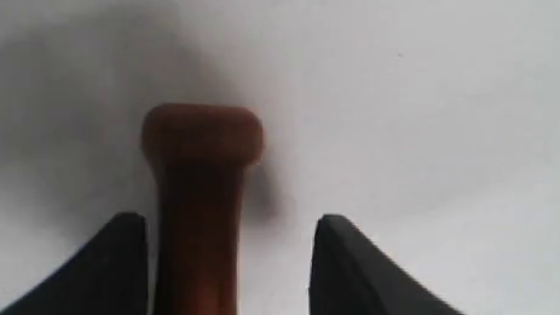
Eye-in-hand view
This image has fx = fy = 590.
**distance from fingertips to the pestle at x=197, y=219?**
1.7 cm

